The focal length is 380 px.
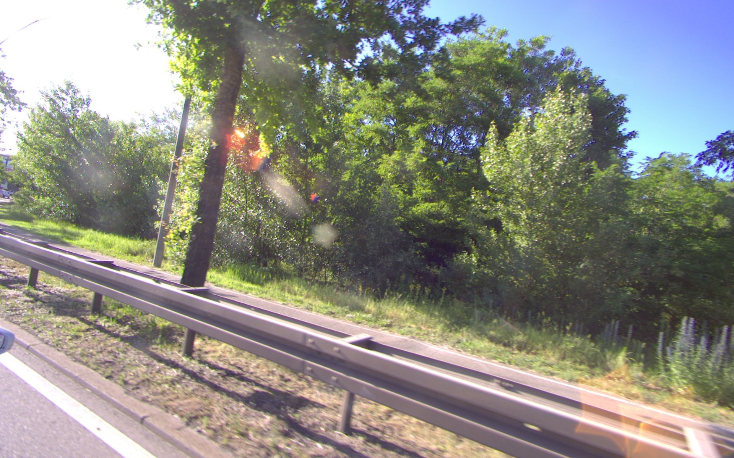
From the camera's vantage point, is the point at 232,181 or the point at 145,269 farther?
the point at 232,181

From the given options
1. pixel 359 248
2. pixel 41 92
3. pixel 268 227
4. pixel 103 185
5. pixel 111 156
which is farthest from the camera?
pixel 111 156

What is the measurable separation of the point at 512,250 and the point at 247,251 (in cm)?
857

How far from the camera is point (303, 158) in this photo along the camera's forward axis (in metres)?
11.6

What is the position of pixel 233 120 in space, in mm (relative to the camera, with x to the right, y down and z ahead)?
(-1852, -1566, 5149)

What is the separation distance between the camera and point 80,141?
21.7 m

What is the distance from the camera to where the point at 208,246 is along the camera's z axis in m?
5.05

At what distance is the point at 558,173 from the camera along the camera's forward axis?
9.10 metres

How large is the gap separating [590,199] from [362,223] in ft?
20.2

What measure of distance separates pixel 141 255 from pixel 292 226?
5854mm

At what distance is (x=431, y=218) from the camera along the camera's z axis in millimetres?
15618

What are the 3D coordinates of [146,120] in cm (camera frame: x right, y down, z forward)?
(-2879, -1481, 4895)

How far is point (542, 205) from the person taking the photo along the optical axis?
9.46 meters

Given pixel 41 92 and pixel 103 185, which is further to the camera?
pixel 41 92

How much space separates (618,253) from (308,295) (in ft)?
26.4

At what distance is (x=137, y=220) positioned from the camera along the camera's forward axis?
72.2ft

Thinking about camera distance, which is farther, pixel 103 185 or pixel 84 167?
pixel 84 167

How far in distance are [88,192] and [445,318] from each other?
2146 cm

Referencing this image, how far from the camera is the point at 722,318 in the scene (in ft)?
29.9

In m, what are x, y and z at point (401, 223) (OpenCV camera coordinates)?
(1.29, -0.58, 14.62)

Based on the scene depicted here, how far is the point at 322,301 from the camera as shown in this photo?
9249mm

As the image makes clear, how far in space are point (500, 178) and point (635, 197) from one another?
4068mm

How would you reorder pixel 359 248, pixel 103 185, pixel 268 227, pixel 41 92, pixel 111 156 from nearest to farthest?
1. pixel 359 248
2. pixel 268 227
3. pixel 103 185
4. pixel 41 92
5. pixel 111 156
